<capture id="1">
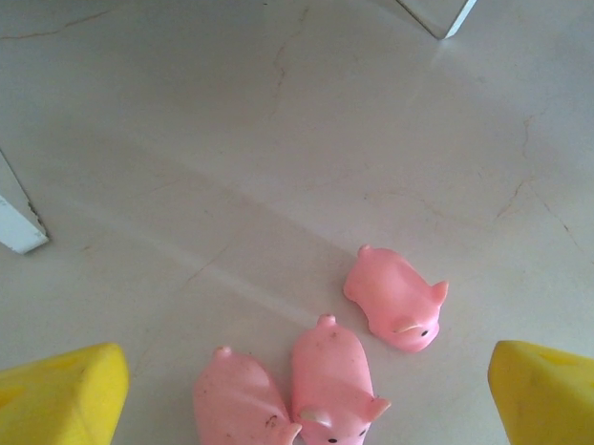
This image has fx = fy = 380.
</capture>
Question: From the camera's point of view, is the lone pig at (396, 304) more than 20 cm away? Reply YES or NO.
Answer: NO.

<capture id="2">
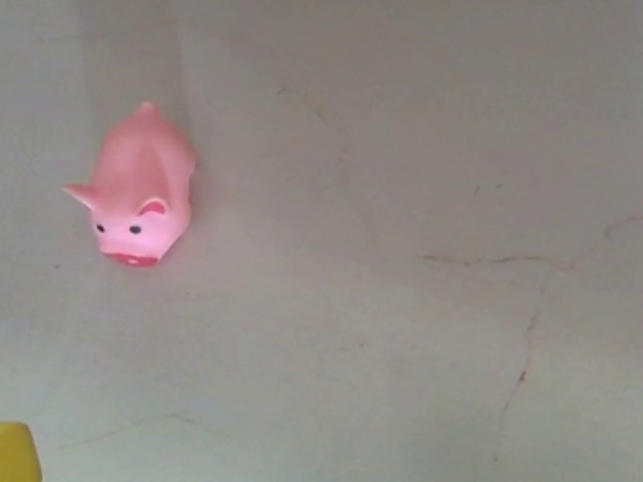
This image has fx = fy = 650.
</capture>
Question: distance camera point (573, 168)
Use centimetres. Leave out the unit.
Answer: 19.5

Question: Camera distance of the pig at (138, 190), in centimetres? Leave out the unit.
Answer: 19.2

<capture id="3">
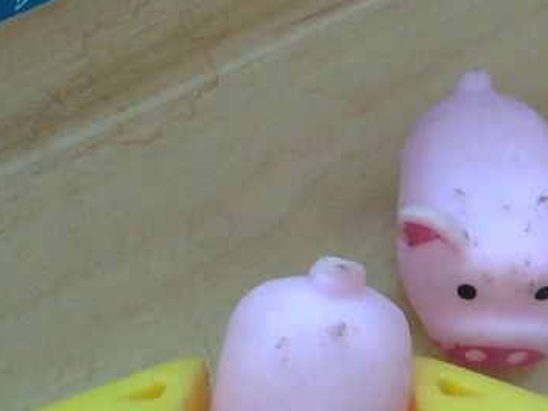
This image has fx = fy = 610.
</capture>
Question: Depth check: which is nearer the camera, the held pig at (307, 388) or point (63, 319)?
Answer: held pig at (307, 388)

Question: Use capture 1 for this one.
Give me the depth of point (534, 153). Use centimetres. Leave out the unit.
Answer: 23.5

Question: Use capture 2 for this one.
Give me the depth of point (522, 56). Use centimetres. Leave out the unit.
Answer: 21.1

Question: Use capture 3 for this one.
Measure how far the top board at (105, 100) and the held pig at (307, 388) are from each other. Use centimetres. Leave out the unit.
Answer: 10.1

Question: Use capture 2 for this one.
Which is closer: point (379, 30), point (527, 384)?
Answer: point (527, 384)

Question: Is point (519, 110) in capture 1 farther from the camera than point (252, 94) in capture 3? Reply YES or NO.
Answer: YES.

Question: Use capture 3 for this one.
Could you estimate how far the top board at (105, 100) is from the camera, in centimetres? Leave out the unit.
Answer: 15.2

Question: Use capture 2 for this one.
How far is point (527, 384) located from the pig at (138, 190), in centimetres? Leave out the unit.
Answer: 12.5

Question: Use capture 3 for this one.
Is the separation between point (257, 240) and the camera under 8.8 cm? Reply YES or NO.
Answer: NO.

